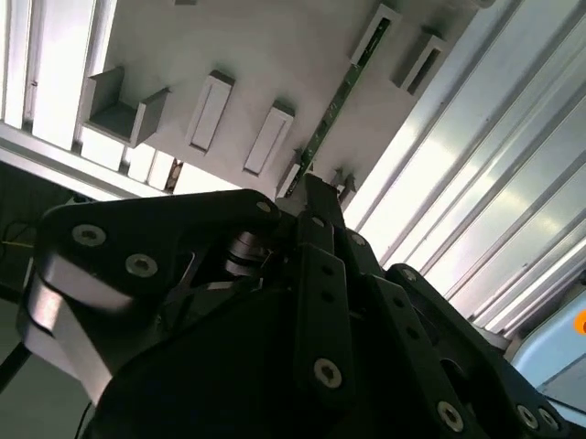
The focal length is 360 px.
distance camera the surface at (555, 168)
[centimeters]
The camera is 28.0 cm from the surface at (555, 168).

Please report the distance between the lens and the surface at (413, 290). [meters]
Roughly 0.117 m.

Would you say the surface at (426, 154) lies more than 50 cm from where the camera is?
No

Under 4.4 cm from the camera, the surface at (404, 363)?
No

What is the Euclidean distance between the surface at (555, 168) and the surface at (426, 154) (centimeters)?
10.2 cm or so.

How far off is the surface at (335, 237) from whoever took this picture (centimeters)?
About 13.3 cm.

